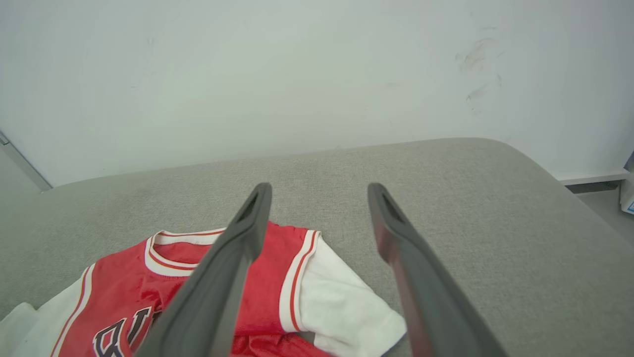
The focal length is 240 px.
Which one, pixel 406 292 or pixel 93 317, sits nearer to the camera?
pixel 406 292

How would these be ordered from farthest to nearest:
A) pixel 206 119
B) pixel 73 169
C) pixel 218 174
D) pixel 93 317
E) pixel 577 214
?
pixel 73 169
pixel 206 119
pixel 218 174
pixel 577 214
pixel 93 317

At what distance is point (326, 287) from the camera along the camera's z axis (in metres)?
0.221

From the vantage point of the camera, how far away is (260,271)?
0.251 meters

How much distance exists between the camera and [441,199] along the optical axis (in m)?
0.330

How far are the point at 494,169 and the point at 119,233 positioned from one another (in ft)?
1.940

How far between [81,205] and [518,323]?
2.289 feet

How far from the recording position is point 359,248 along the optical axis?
0.280 metres

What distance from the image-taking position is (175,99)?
626mm

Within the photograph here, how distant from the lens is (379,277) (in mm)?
249

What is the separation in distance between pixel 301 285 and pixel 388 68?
522 millimetres

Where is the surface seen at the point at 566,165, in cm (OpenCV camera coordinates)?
(73.9, -2.9, 67.8)

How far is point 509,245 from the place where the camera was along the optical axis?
26.1cm

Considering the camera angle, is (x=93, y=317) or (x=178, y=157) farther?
(x=178, y=157)

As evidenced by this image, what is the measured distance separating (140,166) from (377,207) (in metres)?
0.874

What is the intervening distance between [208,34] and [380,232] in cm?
62.5

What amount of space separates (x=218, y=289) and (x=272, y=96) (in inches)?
23.65

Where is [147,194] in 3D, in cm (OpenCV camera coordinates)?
(-31.5, 3.5, 44.7)

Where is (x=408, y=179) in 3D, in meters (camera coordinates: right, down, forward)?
(0.144, 0.005, 0.373)

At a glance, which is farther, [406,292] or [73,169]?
[73,169]

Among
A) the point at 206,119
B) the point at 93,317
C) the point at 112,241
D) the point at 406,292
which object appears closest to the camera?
the point at 406,292

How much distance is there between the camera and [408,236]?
80 mm

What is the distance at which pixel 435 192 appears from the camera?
1.120ft
